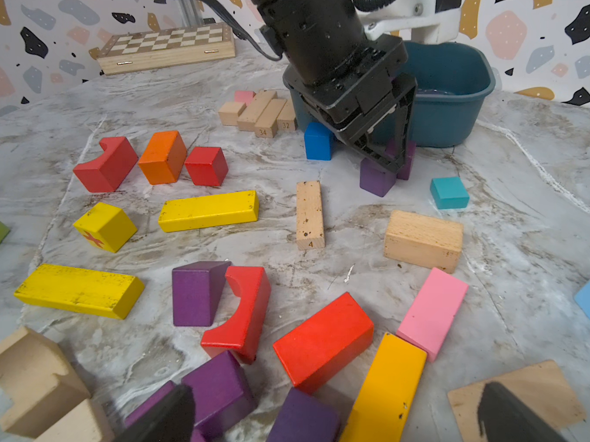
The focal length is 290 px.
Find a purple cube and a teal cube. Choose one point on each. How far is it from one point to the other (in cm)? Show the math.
Purple cube: at (302, 434), depth: about 15.1 cm
Teal cube: at (447, 189), depth: about 28.8 cm
Gap in the image plane: about 18.5 cm
Depth gap = 28.8 - 15.1 = 13.7 cm
Total distance = sqrt(gap in the image plane^2 + depth gap^2) = sqrt(18.5^2 + 13.7^2) = 23.0 cm
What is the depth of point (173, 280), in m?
0.221
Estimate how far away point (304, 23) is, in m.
0.185
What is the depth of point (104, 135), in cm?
41.0
